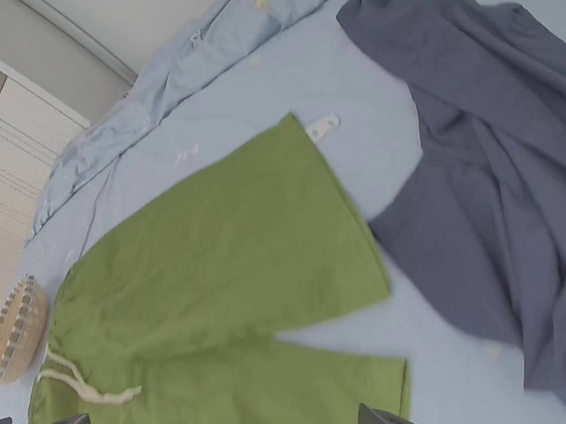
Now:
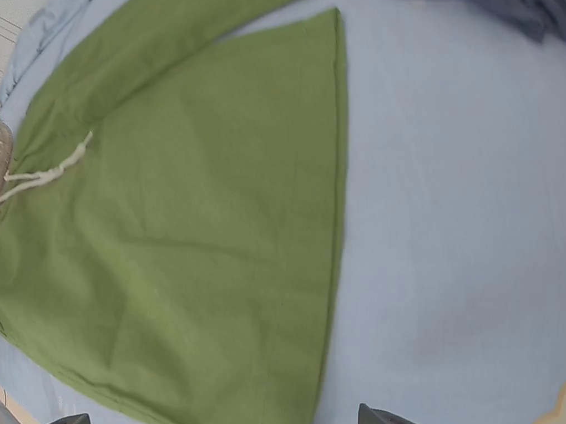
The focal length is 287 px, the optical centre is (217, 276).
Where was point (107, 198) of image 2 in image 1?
out of view
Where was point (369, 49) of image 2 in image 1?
[431, 418]
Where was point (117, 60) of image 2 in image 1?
[164, 329]
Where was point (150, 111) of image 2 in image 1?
[202, 395]
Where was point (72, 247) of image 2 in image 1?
out of view
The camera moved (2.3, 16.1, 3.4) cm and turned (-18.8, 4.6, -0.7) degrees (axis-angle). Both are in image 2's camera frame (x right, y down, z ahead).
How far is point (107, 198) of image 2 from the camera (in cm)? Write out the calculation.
Match in image 1: out of view, so can't triangulate
Depth ≈ 23.2 cm
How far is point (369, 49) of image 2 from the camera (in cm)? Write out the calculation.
Match in image 1: (431, 418)
Lens distortion: too large to triangulate
Depth ≈ 12.3 cm
